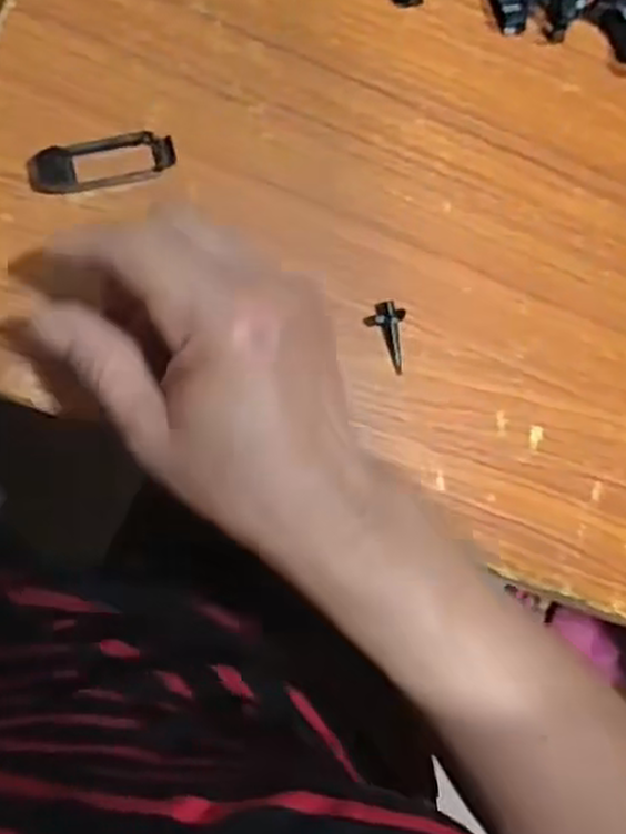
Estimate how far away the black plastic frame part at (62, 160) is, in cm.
35.1
